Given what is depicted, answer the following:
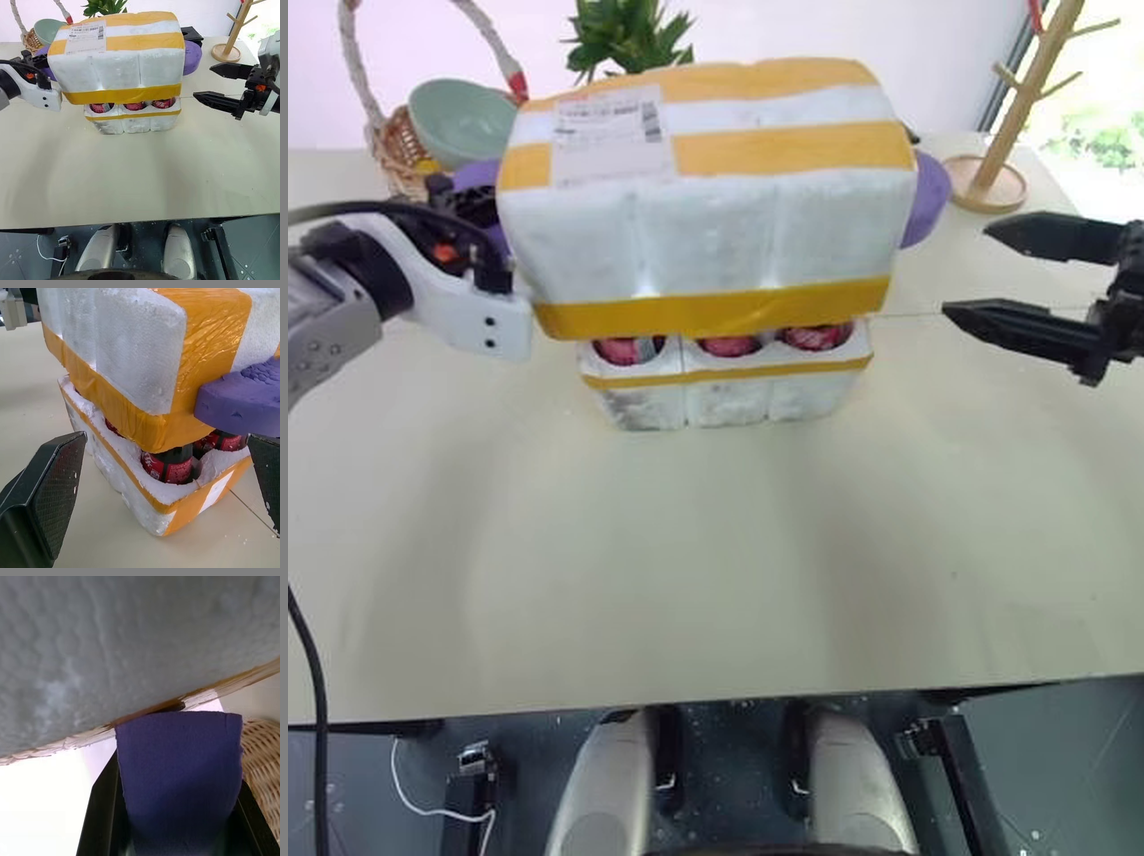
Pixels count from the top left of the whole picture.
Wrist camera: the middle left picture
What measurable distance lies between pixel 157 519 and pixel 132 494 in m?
0.041

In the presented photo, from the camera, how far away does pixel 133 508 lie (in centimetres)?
27.4

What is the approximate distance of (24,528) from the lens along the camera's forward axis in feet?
0.193

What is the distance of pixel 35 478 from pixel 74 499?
0.028 meters

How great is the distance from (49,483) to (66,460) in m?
0.014

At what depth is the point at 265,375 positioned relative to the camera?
13.5cm

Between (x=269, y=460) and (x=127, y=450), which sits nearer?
(x=269, y=460)

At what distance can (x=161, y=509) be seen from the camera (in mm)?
213

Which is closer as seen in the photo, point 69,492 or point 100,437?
point 69,492

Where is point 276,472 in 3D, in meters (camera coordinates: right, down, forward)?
(0.048, 0.016, 0.081)

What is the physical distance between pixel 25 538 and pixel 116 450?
187 millimetres

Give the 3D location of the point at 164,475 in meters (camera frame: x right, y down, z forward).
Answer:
(0.024, 0.047, 0.226)

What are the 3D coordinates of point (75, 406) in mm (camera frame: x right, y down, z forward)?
(-82, -27, 292)

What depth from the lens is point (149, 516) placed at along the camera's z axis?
0.244 metres

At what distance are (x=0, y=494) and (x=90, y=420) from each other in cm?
21.3

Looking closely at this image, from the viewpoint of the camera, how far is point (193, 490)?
0.221m

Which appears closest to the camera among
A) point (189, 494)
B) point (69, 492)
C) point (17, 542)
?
point (17, 542)

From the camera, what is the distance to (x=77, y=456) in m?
0.090

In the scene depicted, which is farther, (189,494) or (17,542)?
(189,494)

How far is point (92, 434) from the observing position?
0.285 meters

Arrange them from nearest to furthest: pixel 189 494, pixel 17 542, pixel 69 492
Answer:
pixel 17 542 < pixel 69 492 < pixel 189 494

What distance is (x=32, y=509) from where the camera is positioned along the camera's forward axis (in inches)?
2.26

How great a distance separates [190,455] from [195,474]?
0.030 m
